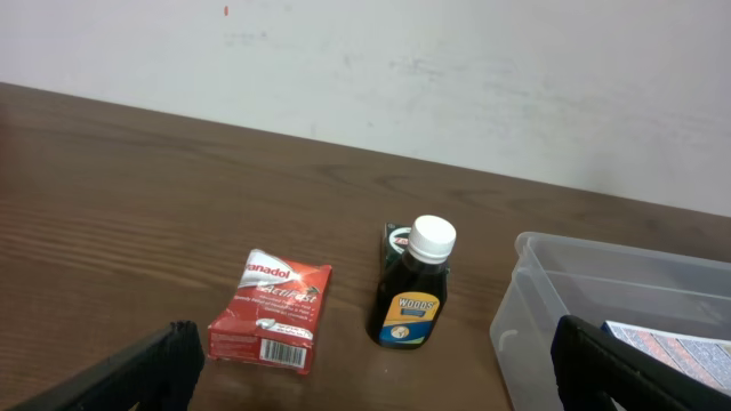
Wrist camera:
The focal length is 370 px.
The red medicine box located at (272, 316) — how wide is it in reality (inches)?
2.4
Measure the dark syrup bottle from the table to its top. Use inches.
4.4
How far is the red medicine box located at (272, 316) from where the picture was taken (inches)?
9.9
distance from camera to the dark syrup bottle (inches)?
10.3
